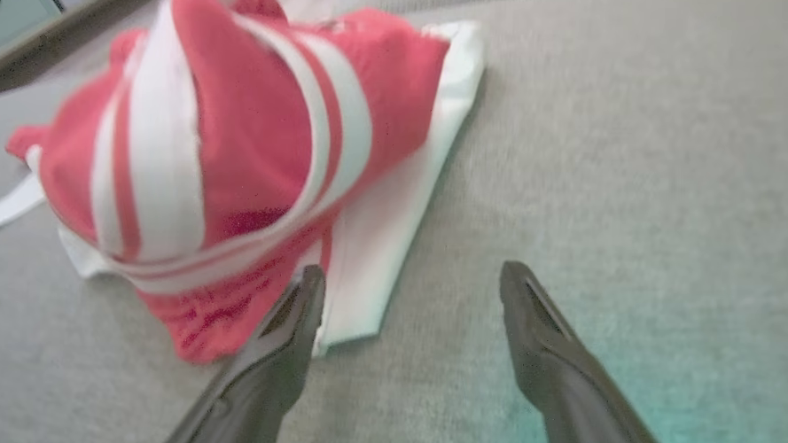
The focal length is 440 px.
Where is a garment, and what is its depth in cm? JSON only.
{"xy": [217, 157], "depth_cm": 10.2}
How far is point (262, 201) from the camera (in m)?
0.112
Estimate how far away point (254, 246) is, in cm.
12.1
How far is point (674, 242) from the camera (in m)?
0.126
